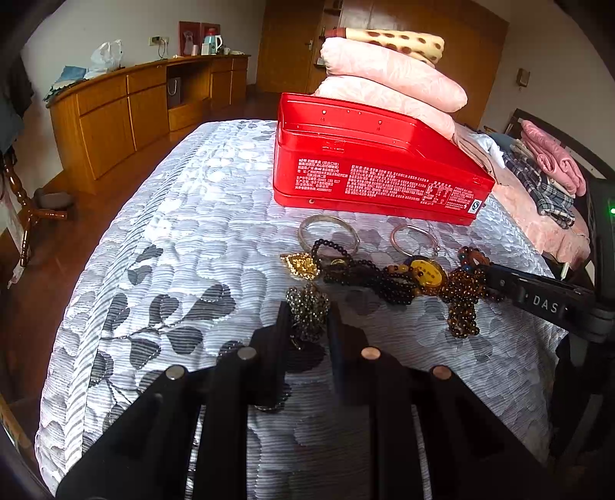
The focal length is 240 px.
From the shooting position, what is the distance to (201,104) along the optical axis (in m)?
1.61

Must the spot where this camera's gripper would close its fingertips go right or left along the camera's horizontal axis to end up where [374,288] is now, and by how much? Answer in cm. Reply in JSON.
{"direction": "right", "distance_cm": 4.5}

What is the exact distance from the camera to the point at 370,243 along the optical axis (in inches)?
7.65

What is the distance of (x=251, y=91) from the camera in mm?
3147

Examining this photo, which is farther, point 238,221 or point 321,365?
point 238,221

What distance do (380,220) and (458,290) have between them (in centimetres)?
9.9

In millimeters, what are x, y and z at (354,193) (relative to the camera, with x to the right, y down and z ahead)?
(41, -53, 205)

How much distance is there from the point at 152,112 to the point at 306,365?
1828mm

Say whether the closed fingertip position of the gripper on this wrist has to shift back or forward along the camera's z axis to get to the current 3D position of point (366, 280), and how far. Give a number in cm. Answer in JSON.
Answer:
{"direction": "forward", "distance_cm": 2.4}

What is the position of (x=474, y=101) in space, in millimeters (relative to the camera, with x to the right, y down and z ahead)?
(2417, -2197, 2267)

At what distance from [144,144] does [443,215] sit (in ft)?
5.86

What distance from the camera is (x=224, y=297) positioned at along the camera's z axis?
0.450 feet

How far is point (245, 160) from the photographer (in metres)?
0.27

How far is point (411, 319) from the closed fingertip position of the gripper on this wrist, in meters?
0.07

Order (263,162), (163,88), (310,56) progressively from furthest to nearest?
(310,56) → (163,88) → (263,162)

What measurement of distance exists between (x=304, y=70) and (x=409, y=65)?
3179 mm

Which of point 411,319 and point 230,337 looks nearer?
point 230,337

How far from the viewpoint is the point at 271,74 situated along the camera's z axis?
309.9cm

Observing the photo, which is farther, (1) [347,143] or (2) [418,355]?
(1) [347,143]

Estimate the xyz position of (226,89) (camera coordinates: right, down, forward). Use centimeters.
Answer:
(-87.2, -172.0, 195.7)

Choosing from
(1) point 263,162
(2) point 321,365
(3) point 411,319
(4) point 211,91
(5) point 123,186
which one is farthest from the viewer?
(4) point 211,91

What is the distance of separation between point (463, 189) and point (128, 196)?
1399mm

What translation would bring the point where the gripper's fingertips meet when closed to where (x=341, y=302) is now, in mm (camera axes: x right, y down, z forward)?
(21, -3, 18)

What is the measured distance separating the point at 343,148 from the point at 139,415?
19.8 cm

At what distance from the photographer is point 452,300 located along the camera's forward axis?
0.16m

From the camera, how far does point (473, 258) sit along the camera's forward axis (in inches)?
7.47

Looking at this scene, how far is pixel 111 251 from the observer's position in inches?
5.58
